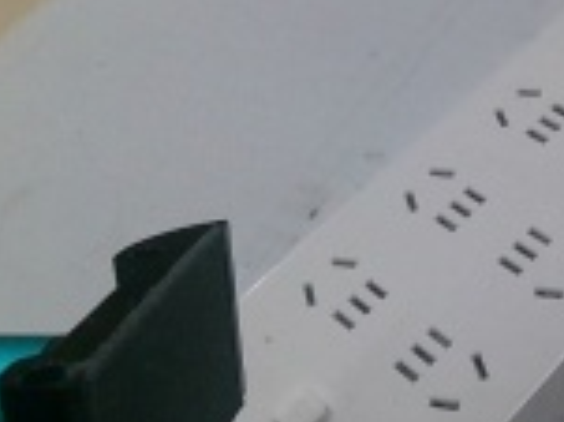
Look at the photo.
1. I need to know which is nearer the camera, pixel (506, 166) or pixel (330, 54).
pixel (506, 166)
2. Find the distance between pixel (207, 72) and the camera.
about 363 millimetres
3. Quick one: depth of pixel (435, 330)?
about 215 millimetres
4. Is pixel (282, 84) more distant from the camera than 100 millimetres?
yep
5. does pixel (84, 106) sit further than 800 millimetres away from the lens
nope
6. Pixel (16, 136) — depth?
about 374 millimetres
